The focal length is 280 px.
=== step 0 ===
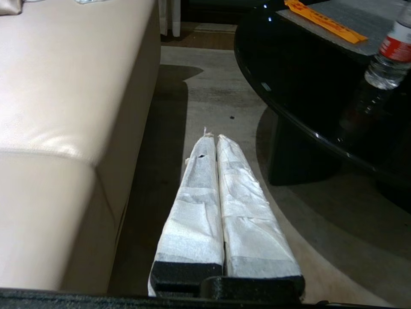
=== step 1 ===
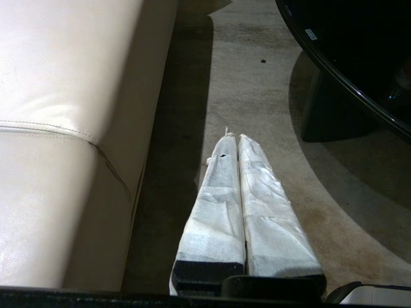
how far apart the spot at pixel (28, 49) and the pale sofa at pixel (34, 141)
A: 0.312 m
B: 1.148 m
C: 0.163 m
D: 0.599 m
C
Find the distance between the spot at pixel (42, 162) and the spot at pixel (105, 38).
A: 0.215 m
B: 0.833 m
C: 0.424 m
A
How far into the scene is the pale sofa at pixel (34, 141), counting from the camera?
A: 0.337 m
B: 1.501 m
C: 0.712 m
A
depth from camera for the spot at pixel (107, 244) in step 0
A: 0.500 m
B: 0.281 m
A
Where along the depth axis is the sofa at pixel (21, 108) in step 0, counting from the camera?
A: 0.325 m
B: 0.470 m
B
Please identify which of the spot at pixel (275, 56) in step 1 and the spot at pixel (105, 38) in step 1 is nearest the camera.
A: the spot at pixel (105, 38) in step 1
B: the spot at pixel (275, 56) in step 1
A
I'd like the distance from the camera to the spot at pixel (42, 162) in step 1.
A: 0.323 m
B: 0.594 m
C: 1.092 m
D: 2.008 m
A
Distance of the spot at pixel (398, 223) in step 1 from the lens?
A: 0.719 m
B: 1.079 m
A
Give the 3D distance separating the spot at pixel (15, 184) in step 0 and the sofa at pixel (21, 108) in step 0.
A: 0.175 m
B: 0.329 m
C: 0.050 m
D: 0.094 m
A
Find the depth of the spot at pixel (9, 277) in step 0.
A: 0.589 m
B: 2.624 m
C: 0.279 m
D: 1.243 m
C
